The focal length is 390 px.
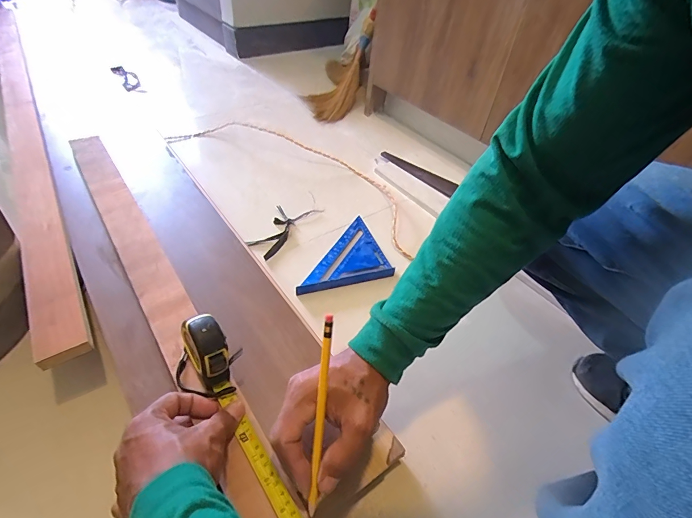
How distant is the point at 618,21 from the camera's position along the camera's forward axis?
26.0 centimetres

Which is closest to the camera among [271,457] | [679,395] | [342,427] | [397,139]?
[679,395]

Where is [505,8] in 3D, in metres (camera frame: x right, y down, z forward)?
(0.302, -0.473, 0.738)

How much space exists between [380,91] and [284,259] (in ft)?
2.221

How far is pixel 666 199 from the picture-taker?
0.379 metres

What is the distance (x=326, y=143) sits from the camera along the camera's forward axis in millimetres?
1055

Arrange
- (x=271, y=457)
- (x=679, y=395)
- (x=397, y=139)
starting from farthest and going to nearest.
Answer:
(x=397, y=139) → (x=271, y=457) → (x=679, y=395)

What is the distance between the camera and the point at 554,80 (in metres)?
0.314

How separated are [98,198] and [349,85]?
2.645ft

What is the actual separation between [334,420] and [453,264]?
0.180m

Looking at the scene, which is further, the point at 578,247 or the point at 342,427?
the point at 578,247

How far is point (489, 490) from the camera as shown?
483 millimetres

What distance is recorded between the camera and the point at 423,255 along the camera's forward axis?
39.1cm

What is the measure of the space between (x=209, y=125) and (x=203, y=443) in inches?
35.77

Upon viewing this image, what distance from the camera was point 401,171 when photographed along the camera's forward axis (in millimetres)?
934

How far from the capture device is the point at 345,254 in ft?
2.381

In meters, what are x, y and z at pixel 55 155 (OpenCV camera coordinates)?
(-0.563, -0.200, 0.751)

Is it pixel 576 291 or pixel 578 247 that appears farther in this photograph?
pixel 576 291

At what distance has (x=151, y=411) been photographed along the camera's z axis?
13.65 inches

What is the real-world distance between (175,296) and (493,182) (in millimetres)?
410

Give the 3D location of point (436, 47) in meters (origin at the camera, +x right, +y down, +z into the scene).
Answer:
(0.206, -0.481, 0.886)

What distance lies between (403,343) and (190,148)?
33.81 inches
